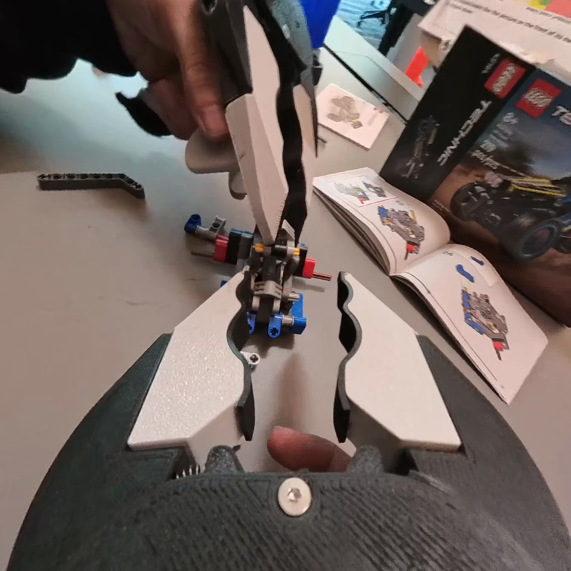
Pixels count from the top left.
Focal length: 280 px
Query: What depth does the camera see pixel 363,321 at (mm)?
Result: About 97 millimetres.
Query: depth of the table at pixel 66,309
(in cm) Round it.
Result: About 17 centimetres.
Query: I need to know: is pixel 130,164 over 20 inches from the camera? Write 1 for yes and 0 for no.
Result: 0
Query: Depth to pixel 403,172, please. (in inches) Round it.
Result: About 13 inches.
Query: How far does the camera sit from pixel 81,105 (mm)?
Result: About 276 millimetres.
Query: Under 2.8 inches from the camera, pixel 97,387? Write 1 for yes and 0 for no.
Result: 0
